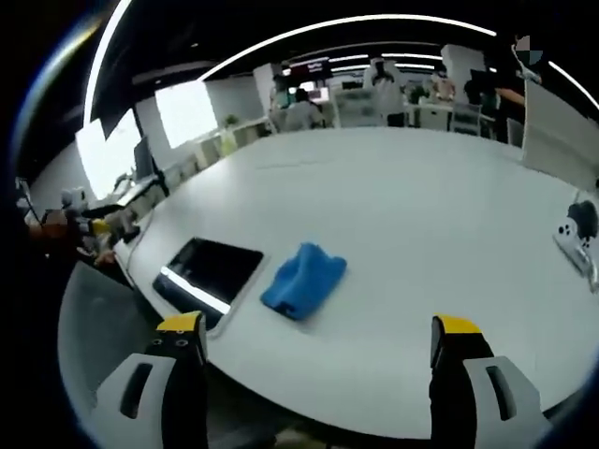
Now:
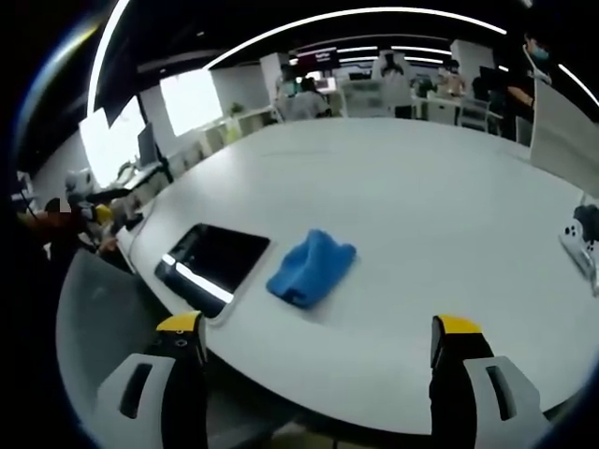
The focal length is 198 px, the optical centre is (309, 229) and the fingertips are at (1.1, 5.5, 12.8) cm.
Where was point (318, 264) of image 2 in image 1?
[310, 277]
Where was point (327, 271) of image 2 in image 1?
[318, 284]
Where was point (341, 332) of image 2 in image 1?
[333, 342]
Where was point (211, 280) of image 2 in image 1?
[209, 291]
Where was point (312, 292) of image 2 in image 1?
[304, 304]
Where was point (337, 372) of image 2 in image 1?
[330, 380]
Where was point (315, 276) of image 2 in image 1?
[307, 289]
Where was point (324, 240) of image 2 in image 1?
[315, 254]
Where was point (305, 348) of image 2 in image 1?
[299, 357]
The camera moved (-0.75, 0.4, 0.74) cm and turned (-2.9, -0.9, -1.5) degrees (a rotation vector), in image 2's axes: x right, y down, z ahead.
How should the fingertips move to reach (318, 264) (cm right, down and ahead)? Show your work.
Same point in image 1: (310, 277)
Lens distortion: small
Corrected for the turn = (310, 277) rotated by (2.9, 0.9, 1.5) degrees = (312, 267)
Parallax in x = 312 - 318 = -6 px, too small to triangulate
Depth ≈ 22.2 cm
Right of the camera = (x - centre x) · depth / focal length = (318 - 309) · 22.2 / 198 = 1.0 cm
Down from the camera = (y - centre y) · depth / focal length = (264 - 229) · 22.2 / 198 = 3.9 cm
Offset = (right, down, depth) - fingertips = (1.0, 3.9, 22.2) - (1.1, 5.5, 12.8) = (-0.1, -1.6, 9.4) cm
Would closing now pinch that exact spot? no
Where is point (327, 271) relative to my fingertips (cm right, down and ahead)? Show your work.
Same point in image 1: (318, 284)
Lens distortion: small
Corrected for the turn = (318, 284) rotated by (2.9, 0.9, 1.5) degrees = (320, 274)
Parallax in x = 320 - 327 = -7 px, too small to triangulate
Depth ≈ 22.6 cm
Right of the camera ≈ 2.0 cm
Down from the camera ≈ 5.0 cm
Offset = (right, down, depth) - fingertips = (2.0, 5.0, 22.6) - (1.1, 5.5, 12.8) = (0.9, -0.5, 9.8) cm
Would closing now pinch that exact spot? no
